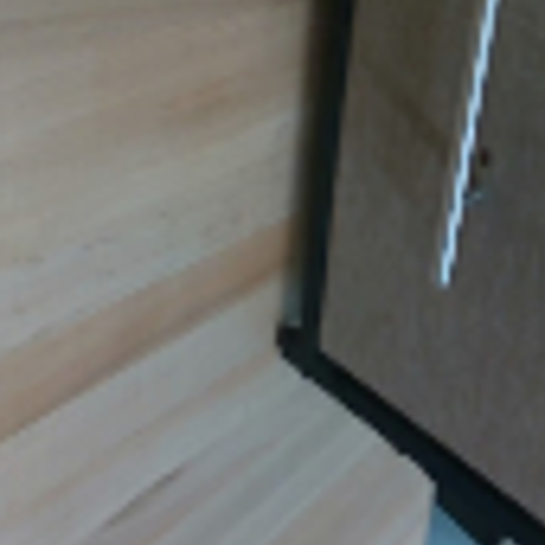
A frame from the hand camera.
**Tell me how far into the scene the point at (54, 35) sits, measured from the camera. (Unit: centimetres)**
38.9cm

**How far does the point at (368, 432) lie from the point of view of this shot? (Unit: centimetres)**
73.8cm

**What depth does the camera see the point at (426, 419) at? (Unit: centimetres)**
50.4cm

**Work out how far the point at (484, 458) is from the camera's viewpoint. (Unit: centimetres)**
47.7cm

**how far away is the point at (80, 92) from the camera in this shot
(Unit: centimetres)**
40.7cm

